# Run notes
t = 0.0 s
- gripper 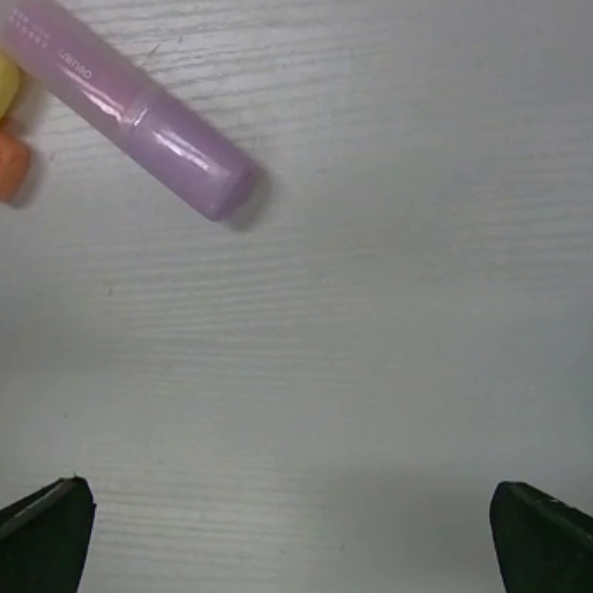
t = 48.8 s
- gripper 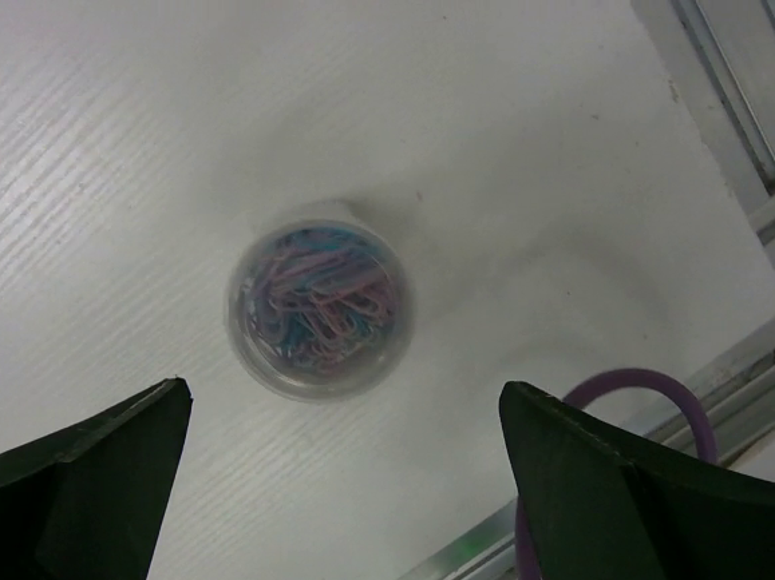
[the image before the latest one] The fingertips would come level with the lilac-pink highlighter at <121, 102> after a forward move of 136 millimeters.
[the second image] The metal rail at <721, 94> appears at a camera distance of 217 millimeters.
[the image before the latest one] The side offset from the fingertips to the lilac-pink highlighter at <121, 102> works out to 55 millimeters left.
